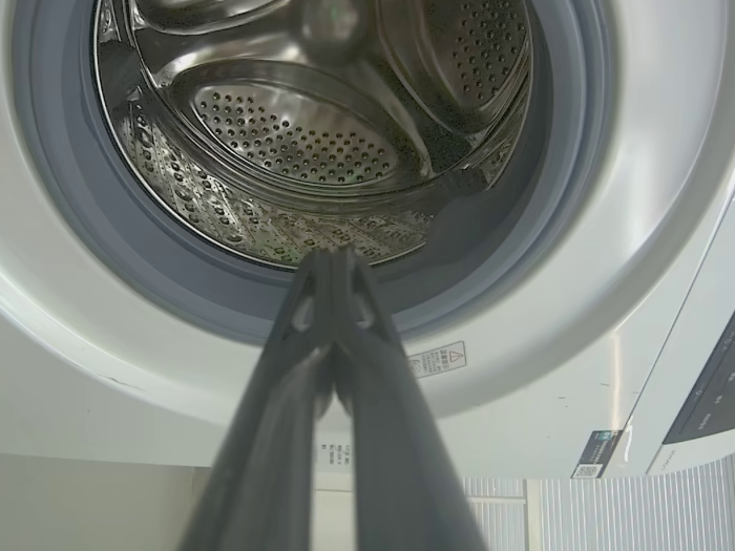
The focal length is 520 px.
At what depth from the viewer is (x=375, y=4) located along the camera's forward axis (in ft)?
1.937

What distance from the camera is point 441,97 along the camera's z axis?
0.669 metres

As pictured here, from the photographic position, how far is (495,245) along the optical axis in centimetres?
35.2

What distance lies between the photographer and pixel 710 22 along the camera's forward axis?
25.9 cm

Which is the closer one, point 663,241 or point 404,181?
point 663,241

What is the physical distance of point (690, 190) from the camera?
30.7 cm

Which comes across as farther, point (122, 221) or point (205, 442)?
point (205, 442)

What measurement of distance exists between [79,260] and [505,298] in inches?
11.84

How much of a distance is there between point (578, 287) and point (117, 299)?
328 mm

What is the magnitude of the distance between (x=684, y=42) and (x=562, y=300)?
17.5cm

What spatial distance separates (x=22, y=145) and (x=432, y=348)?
0.311 metres

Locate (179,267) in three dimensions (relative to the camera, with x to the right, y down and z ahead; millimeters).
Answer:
(-141, -6, 383)

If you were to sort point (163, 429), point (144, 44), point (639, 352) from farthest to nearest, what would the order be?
point (144, 44)
point (163, 429)
point (639, 352)

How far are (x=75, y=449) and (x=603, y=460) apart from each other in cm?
45.3

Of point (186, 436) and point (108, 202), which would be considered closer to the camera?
point (108, 202)

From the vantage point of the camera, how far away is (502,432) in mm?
429

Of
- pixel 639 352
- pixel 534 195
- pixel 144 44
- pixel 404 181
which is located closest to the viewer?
pixel 534 195

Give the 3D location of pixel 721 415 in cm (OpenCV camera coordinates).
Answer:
(28.4, 11.2, 43.4)

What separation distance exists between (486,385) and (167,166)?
18.09 inches

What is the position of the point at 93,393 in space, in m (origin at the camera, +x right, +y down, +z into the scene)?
(-0.215, 0.093, 0.406)

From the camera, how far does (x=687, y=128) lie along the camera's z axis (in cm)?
29.3

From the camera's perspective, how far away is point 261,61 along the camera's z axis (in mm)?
632

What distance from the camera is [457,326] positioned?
389 mm
